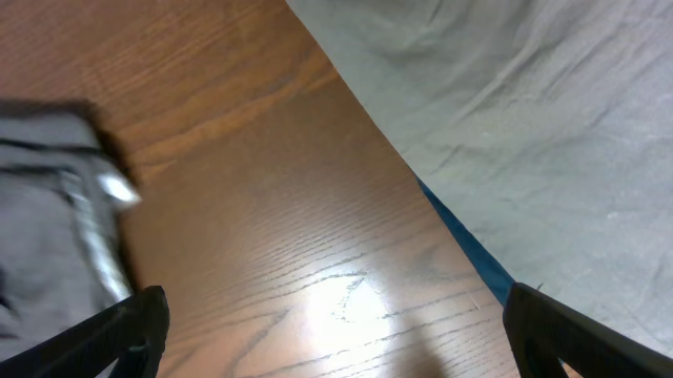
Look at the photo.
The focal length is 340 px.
Query: Tell me the gap between the fingertips and the khaki cloth at 526,125.
Result: 27.7 cm.
